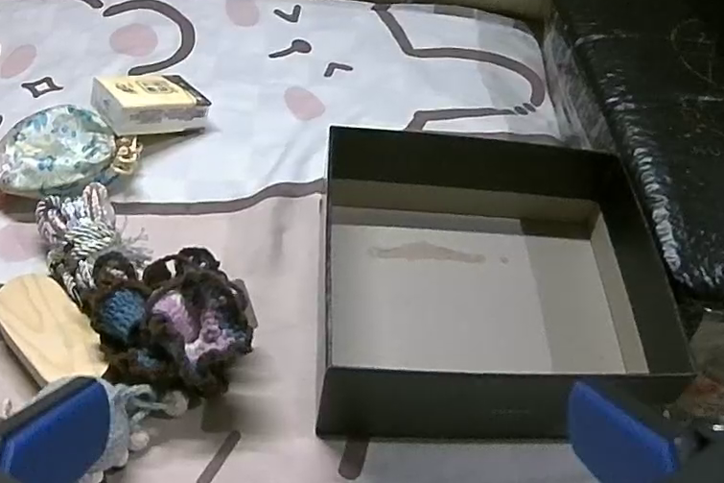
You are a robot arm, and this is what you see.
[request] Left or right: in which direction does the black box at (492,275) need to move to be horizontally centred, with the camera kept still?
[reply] Left.
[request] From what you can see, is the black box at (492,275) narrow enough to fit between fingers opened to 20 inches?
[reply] Yes.
